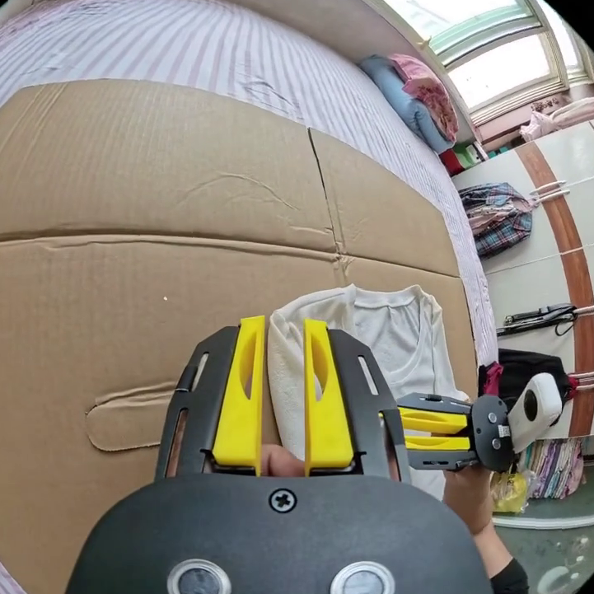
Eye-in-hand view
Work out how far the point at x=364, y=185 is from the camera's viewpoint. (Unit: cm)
about 54.7 cm

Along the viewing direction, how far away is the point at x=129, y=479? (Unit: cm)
about 14.5 cm

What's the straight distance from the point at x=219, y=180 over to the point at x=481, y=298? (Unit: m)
about 1.754 m

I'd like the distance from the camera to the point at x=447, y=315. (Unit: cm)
about 72.7 cm

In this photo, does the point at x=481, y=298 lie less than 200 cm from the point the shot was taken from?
yes

